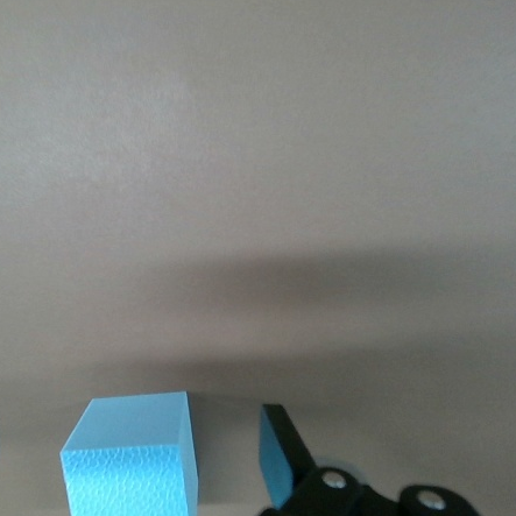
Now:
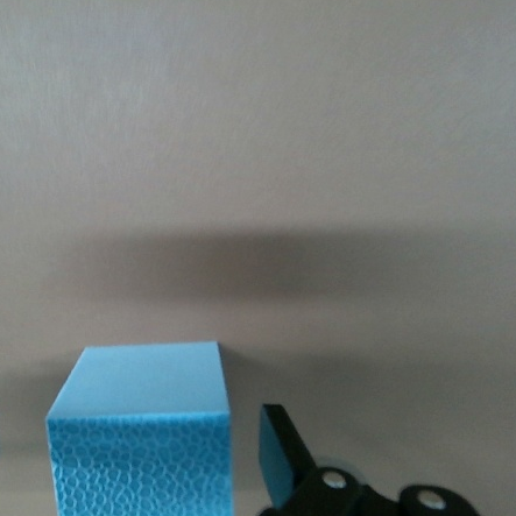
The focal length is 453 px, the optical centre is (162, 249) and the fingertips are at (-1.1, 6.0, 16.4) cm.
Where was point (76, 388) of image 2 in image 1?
[81, 431]
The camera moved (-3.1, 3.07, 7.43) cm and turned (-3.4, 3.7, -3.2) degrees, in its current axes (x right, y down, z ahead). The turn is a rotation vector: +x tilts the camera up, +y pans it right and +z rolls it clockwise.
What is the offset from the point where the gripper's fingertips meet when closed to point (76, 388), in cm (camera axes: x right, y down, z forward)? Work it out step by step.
In image 1: (81, 431)
Lens distortion: small
Without the rotation = (81, 431) rotated by (3.4, -3.7, 3.2) degrees = (43, 397)
Disparity in x = 43 - 76 = -33 px
Pixels from centre = 43 - 162 = -119 px
Depth = (focal length * move right - pixels from centre * move ahead) / disparity = (453 * (-3.1) - (-119) * 7.43) / (-33) = (-1404.3 - (-884.17)) / (-33) = -520.13 / (-33) = 15.8 cm
Right of the camera = (x - centre x) * depth / focal length = (76 - 162) * 15.8 / 453 = -3.0 cm
Down from the camera = (y - centre y) * depth / focal length = (388 - 249) * 15.8 / 453 = 4.8 cm
Offset = (right, down, depth) - fingertips = (-3.0, 4.8, 15.8) - (-1.1, 6.0, 16.4) = (-1.9, -1.2, -0.6) cm
Would closing now pinch that exact spot? maybe
